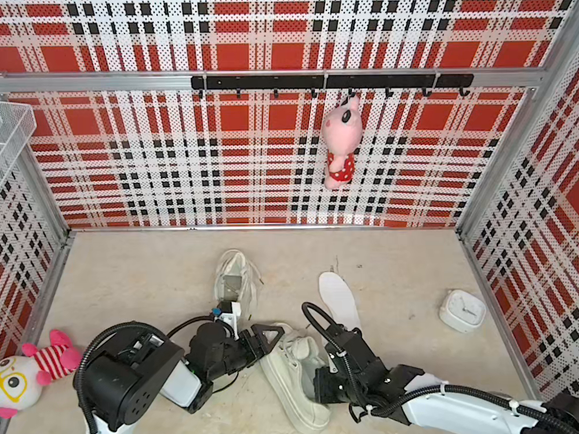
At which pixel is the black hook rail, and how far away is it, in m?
(276, 82), 0.896 m
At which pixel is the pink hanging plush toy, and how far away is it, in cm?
(342, 126), 91.7 cm
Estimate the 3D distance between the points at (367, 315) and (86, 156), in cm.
81.6
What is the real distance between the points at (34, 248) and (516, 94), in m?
1.243
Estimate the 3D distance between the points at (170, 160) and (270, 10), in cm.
43.5
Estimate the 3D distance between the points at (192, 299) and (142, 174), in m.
0.369
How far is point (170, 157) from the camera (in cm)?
110.0
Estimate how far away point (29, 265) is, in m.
1.113
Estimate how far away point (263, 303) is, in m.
1.086
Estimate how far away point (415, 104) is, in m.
0.985
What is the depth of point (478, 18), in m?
0.835
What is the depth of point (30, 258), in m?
1.121
